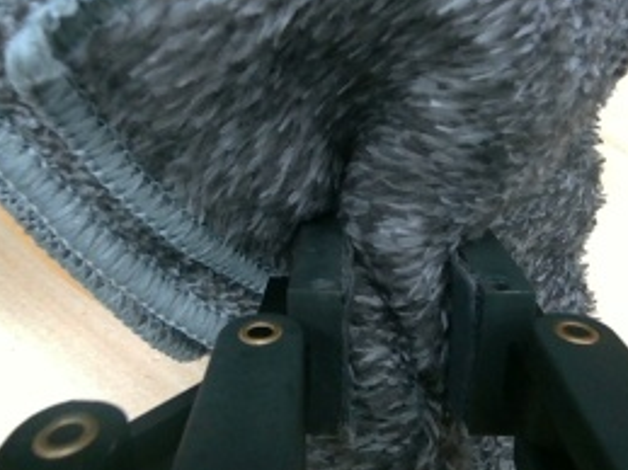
Input: How far does the camera sit from the spot at 93,117 (cm)? Round it. Tell me briefly.
Output: The spot at 93,117 lies at roughly 7 centimeters from the camera.
Input: does the spot at 115,342 sit closer to the lens than the spot at 498,408 does
Output: No
Input: How far away from the viewer does the spot at 561,25 sit (cm)? Round it. Tell me briefly.
Output: The depth of the spot at 561,25 is 7 centimeters.
Input: i need the depth for the spot at 386,153
(Unit: cm) Round it. Tell me briefly.
Output: Seen from the camera, the spot at 386,153 lies at a depth of 8 centimeters.
